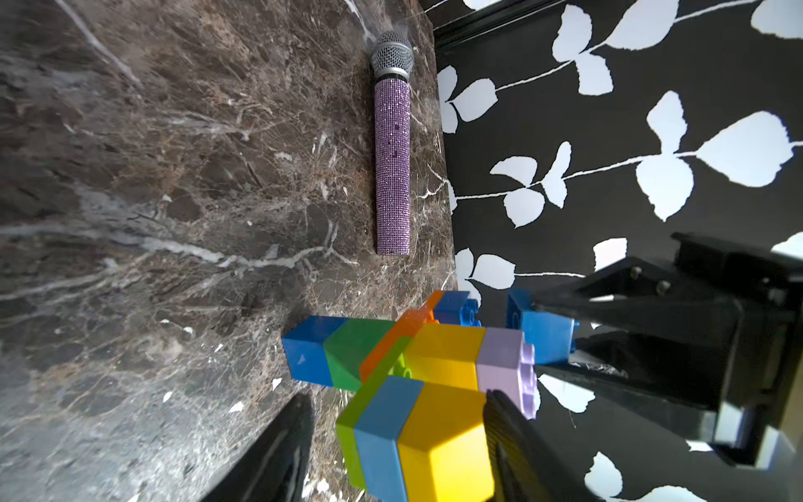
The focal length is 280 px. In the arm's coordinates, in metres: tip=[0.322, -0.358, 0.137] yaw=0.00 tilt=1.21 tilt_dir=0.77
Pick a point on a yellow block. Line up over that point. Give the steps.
Yellow block: at (441, 352)
Spot straight below the gripper: (193, 372)
Offset right in the picture: about 0.057 m
Offset up in the picture: about 0.009 m
Picture right, in the arm's axes = (cos(yaw), sin(yaw)) = (cos(0.00), sin(0.00)) = (1.000, 0.000)
Picture up, in the arm's axes = (-sin(yaw), cos(yaw)) = (0.000, 1.000)
Move = offset right * picture right + offset up * picture up = 0.057 * (1.000, 0.000) + 0.009 * (0.000, 1.000) = (0.057, 0.009) m
Goal = tip + move = (0.322, -0.358) + (0.057, 0.009) = (0.379, -0.349) m
Distance to move = sqrt(0.057^2 + 0.009^2) = 0.058 m
Lined up to begin with (within 0.02 m)? 0.058 >= 0.02, so no
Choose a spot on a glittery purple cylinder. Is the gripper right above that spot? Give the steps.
Glittery purple cylinder: at (391, 91)
Spot straight below the gripper: (193, 372)
Offset right in the picture: about 0.140 m
Offset up in the picture: about 0.251 m
Picture right, in the arm's axes = (cos(yaw), sin(yaw)) = (cos(0.00), sin(0.00)) = (1.000, 0.000)
Picture up, in the arm's axes = (-sin(yaw), cos(yaw)) = (0.000, 1.000)
Move = offset right * picture right + offset up * picture up = 0.140 * (1.000, 0.000) + 0.251 * (0.000, 1.000) = (0.140, 0.251) m
Goal = tip + move = (0.322, -0.358) + (0.140, 0.251) = (0.462, -0.107) m
Distance to move = sqrt(0.140^2 + 0.251^2) = 0.287 m
Lined up (within 0.02 m)? 0.287 >= 0.02, so no
